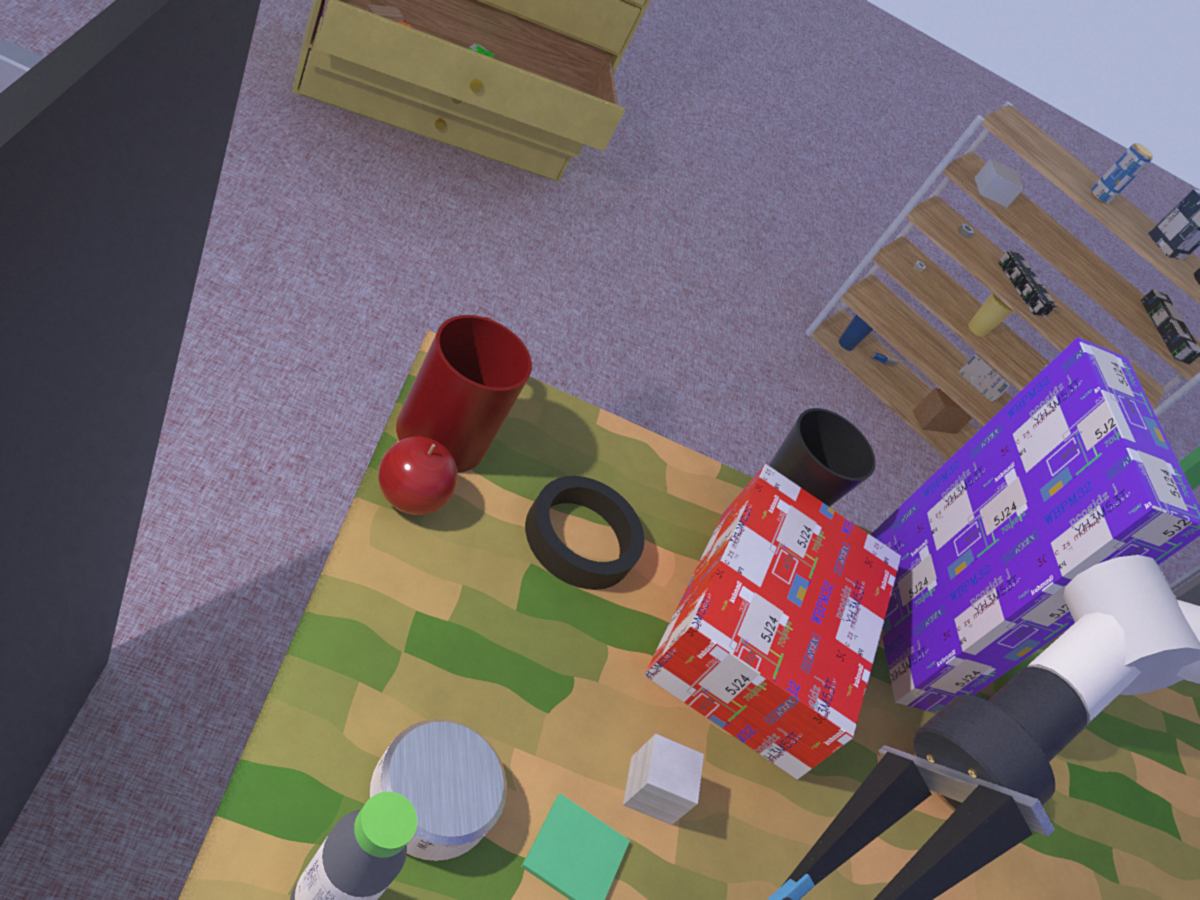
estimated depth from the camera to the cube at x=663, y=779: 75.4cm
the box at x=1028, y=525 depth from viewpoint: 86.4cm
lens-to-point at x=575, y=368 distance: 236.9cm
